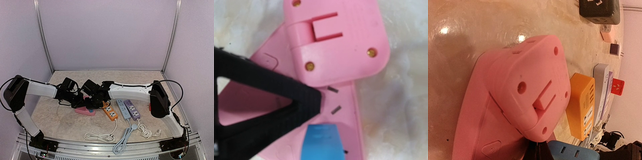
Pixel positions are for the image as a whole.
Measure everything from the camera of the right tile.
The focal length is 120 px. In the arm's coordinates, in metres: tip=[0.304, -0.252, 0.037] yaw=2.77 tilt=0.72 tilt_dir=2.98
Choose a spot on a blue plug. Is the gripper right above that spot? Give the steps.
Blue plug: at (571, 153)
Spot straight below the gripper: (513, 119)
Error right in the picture ~ 0.014 m
Error up in the picture ~ -0.008 m
Picture right, in the arm's axes = (cos(yaw), sin(yaw)) = (cos(2.77), sin(2.77)) = (-0.932, 0.363)
Picture up, in the arm's axes = (-sin(yaw), cos(yaw)) = (-0.363, -0.932)
Move = error right * picture right + error up * picture up = 0.014 * (-0.932, 0.363) + (-0.008) * (-0.363, -0.932) = (-0.010, 0.013) m
New position = tip + move = (0.304, -0.252) + (-0.010, 0.013) = (0.294, -0.239) m
Distance to move = sqrt((-0.010)**2 + 0.013**2) = 0.016 m
Lined up (within 0.02 m)? 0.016 < 0.02, so yes
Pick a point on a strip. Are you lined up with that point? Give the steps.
Strip: at (467, 133)
Spot straight below the gripper: (513, 119)
Error right in the picture ~ -0.050 m
Error up in the picture ~ 0.031 m (measured parallel to the ground, though from here the point appears below the landing spot)
Picture right, in the arm's axes = (cos(yaw), sin(yaw)) = (cos(2.77), sin(2.77)) = (-0.932, 0.363)
Picture up, in the arm's axes = (-sin(yaw), cos(yaw)) = (-0.363, -0.932)
Move = error right * picture right + error up * picture up = -0.050 * (-0.932, 0.363) + 0.031 * (-0.363, -0.932) = (0.035, -0.047) m
New position = tip + move = (0.304, -0.252) + (0.035, -0.047) = (0.339, -0.299) m
Distance to move = sqrt(0.035**2 + (-0.047)**2) = 0.059 m
Lined up (within 0.02 m)? 0.059 >= 0.02, so no
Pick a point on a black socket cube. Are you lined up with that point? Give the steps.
Black socket cube: at (599, 10)
Spot straight below the gripper: (513, 119)
Error right in the picture ~ 0.124 m
Error up in the picture ~ 0.130 m
Picture right, in the arm's axes = (cos(yaw), sin(yaw)) = (cos(2.77), sin(2.77)) = (-0.932, 0.363)
Picture up, in the arm's axes = (-sin(yaw), cos(yaw)) = (-0.363, -0.932)
Move = error right * picture right + error up * picture up = 0.124 * (-0.932, 0.363) + 0.130 * (-0.363, -0.932) = (-0.163, -0.076) m
New position = tip + move = (0.304, -0.252) + (-0.163, -0.076) = (0.141, -0.328) m
Distance to move = sqrt((-0.163)**2 + (-0.076)**2) = 0.180 m
Lined up (within 0.02 m)? 0.180 >= 0.02, so no
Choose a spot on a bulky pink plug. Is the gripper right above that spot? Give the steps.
Bulky pink plug: at (528, 83)
Spot straight below the gripper: (513, 119)
Error right in the picture ~ -0.015 m (measured parallel to the ground, though from here the point appears right of the landing spot)
Error up in the picture ~ 0.058 m
Picture right, in the arm's axes = (cos(yaw), sin(yaw)) = (cos(2.77), sin(2.77)) = (-0.932, 0.363)
Picture up, in the arm's axes = (-sin(yaw), cos(yaw)) = (-0.363, -0.932)
Move = error right * picture right + error up * picture up = -0.015 * (-0.932, 0.363) + 0.058 * (-0.363, -0.932) = (-0.007, -0.060) m
New position = tip + move = (0.304, -0.252) + (-0.007, -0.060) = (0.297, -0.312) m
Distance to move = sqrt((-0.007)**2 + (-0.060)**2) = 0.060 m
Lined up (within 0.02 m)? 0.060 >= 0.02, so no
